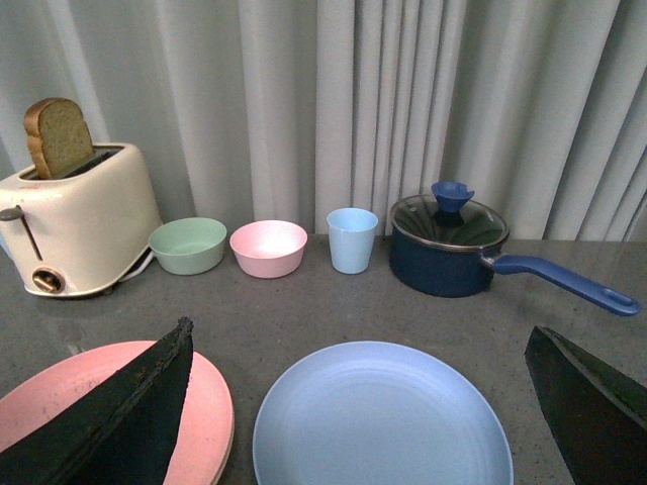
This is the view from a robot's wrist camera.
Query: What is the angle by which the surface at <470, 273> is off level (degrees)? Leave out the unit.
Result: 86
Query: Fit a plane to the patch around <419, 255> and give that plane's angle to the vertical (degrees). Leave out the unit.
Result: 6
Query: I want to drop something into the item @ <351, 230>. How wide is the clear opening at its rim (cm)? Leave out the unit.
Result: 6.6
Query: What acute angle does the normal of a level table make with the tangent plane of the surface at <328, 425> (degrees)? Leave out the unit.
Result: 87
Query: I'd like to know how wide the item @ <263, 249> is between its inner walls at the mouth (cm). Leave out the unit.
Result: 10.9
